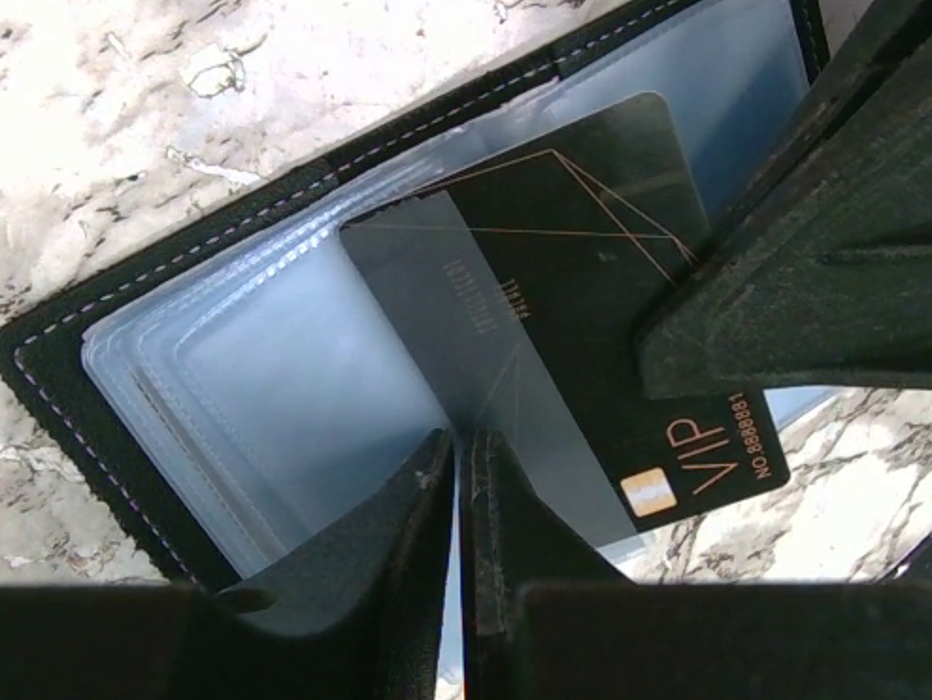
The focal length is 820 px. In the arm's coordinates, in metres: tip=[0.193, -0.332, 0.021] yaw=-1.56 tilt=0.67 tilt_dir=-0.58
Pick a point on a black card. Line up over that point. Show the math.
Black card: pixel (578, 259)
Spot straight below the gripper: (436, 421)
Offset right in the image ≈ 0.017 m
Offset up in the image ≈ 0.036 m
Image right, in the arm's axes = (cos(yaw), sin(yaw)) = (cos(-1.56), sin(-1.56)) = (0.011, -1.000)
Image up, in the arm's axes = (-sin(yaw), cos(yaw)) = (1.000, 0.011)
Move = offset right × image right + offset up × image up = 0.017 × (0.011, -1.000) + 0.036 × (1.000, 0.011) = (0.036, -0.017) m
Goal = tip + move = (0.193, -0.332) + (0.036, -0.017) = (0.229, -0.349) m
Distance to move = √(0.036² + (-0.017)²) = 0.040 m
Lined up before the move (within 0.02 m)? 0.040 ≥ 0.02, so no
